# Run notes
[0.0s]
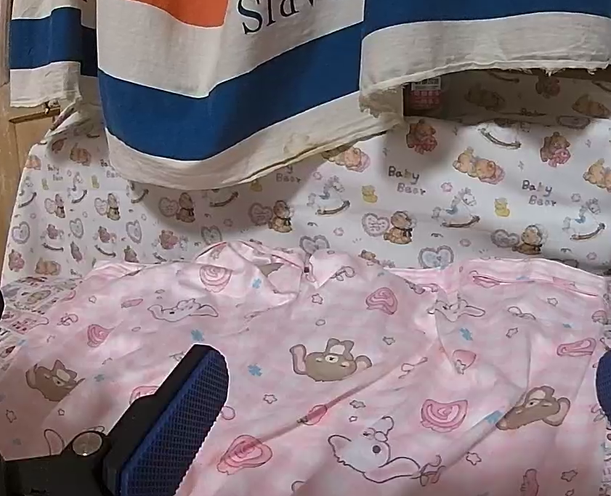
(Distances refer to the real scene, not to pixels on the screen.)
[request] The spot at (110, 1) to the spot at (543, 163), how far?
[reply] 18.2 inches
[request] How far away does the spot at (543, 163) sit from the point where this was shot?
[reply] 14.6 inches
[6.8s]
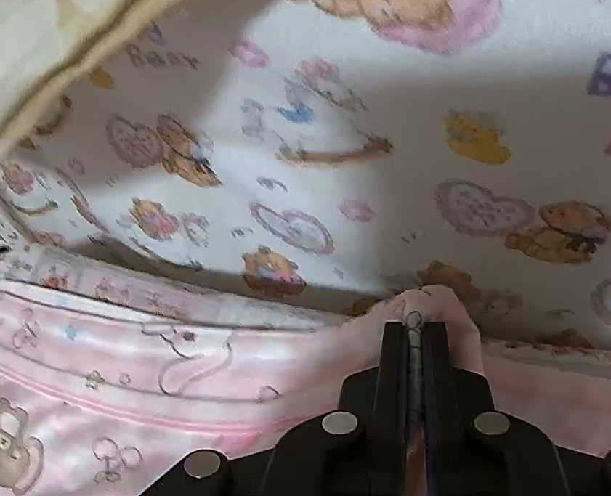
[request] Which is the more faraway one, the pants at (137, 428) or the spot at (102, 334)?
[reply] The spot at (102, 334)
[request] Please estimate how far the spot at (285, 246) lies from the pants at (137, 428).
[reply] 3.6 inches
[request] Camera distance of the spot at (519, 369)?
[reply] 5.0 inches
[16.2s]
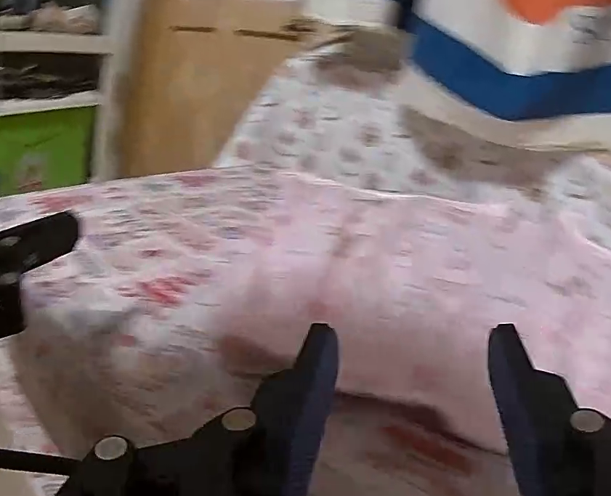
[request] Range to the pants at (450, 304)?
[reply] 11.1 inches
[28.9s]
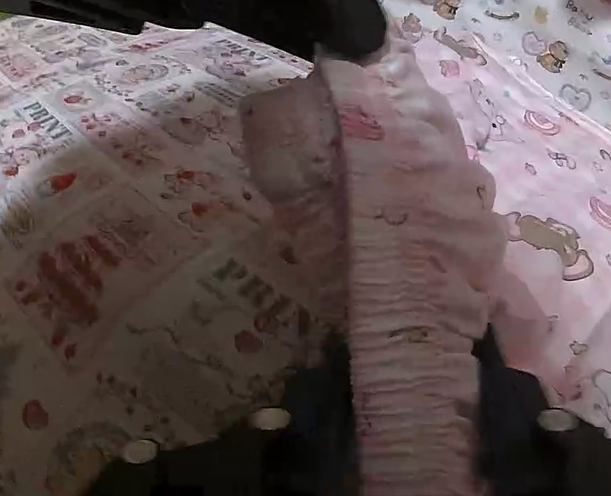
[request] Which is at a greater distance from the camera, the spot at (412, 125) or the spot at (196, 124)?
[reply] The spot at (196, 124)
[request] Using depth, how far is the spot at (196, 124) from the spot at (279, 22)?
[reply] 5.4 inches
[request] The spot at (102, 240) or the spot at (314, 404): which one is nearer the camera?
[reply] The spot at (314, 404)
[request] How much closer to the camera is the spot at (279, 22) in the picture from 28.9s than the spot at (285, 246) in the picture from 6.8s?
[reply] 3.1 inches
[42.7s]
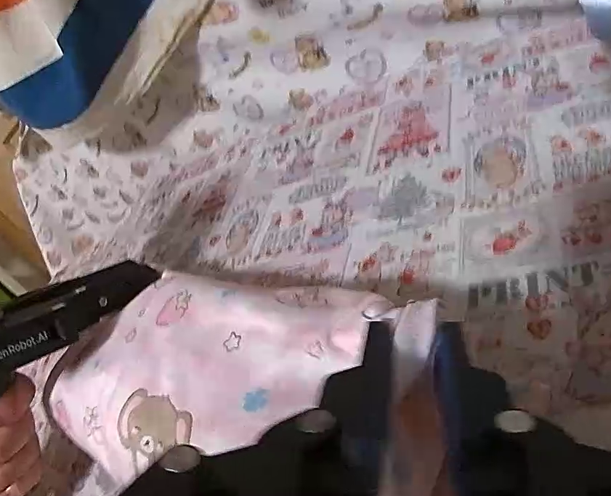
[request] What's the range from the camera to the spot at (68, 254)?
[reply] 27.7 inches
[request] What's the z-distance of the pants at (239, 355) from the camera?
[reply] 6.1 inches
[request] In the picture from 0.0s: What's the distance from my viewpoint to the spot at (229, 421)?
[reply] 9.3 inches
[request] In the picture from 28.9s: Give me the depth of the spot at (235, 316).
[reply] 5.8 inches
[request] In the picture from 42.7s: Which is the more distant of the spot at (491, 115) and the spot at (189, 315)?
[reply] The spot at (491, 115)
